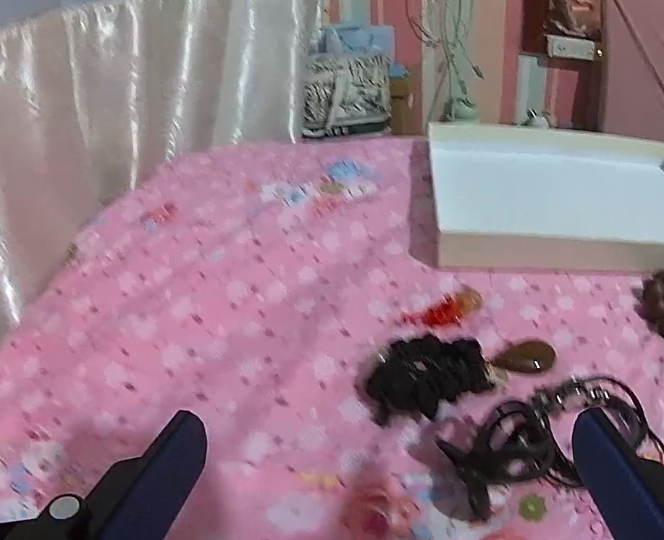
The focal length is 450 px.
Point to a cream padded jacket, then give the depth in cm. not found
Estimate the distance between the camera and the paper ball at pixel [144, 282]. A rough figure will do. no paper ball in this image
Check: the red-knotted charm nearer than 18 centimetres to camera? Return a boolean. false
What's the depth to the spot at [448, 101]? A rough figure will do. 126 centimetres
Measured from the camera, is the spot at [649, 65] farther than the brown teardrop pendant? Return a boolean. true
